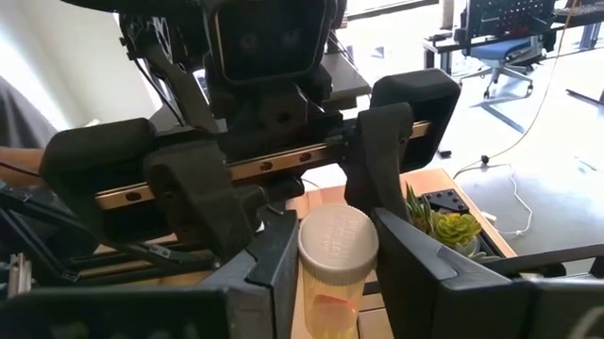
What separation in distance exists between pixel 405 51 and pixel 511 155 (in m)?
1.67

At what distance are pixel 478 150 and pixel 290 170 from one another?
2437 mm

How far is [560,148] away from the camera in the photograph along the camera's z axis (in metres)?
2.08

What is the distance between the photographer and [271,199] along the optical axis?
161 millimetres

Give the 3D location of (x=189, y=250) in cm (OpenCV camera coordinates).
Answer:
(-22.1, 14.9, 56.4)

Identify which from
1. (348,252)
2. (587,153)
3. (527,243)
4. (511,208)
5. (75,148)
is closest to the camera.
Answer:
(348,252)

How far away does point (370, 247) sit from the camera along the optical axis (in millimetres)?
91

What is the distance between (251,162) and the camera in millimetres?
147

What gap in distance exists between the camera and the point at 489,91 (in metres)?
3.04

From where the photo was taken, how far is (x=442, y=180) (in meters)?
0.62

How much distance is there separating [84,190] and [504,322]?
152 millimetres

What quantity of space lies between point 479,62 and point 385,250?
3840mm

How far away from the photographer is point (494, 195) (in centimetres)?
180.7

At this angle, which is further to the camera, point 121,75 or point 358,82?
point 121,75

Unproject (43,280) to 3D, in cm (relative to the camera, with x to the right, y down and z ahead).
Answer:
(-45.6, 19.1, 52.1)

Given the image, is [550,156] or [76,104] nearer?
[550,156]

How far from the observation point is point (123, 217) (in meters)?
0.14
